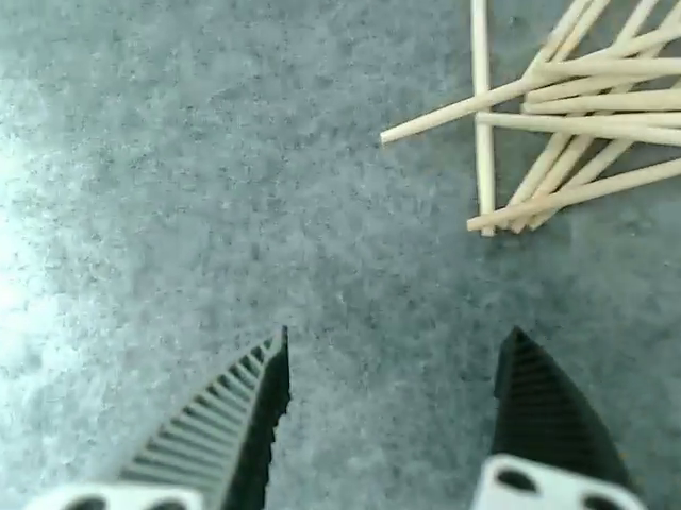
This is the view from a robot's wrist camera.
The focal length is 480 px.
Input: Given 10 cm, is point (350, 152) nearer the camera than that?
Output: no
Input: Range to point (502, 23)?
Output: approx. 17.1 cm
Input: What is the depth value of point (85, 428)?
Output: approx. 15.8 cm
